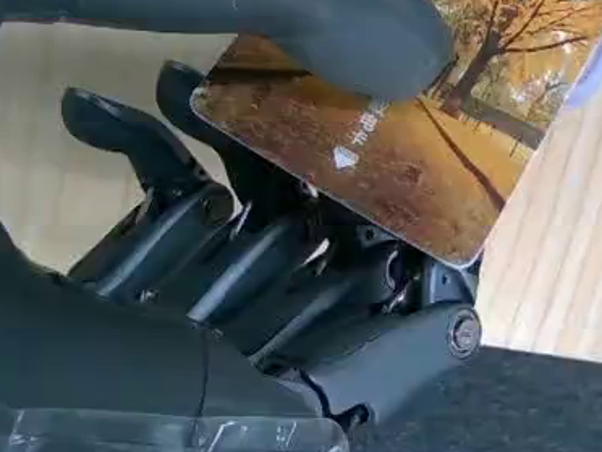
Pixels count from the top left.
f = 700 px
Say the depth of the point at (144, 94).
200 mm.
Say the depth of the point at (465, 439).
1105 mm.
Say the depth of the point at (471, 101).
144 mm.
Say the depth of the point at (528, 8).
144 mm.
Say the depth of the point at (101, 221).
214 mm.
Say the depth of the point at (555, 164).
201 mm.
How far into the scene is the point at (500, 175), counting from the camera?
143 mm.
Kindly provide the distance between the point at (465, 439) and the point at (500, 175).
1047 mm.
